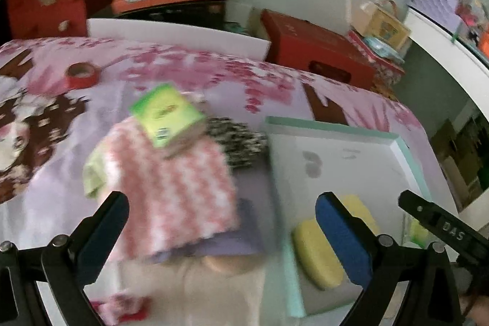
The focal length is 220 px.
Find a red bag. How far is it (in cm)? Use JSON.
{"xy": [48, 8], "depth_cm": 35.3}
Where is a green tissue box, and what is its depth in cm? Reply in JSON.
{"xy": [168, 117], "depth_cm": 18.4}
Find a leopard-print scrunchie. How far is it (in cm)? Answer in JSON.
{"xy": [240, 140], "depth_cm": 23.5}
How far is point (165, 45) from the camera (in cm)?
40.8
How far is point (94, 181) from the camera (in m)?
0.178
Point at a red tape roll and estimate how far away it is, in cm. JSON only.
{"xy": [82, 74], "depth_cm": 29.5}
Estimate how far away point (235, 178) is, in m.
0.234
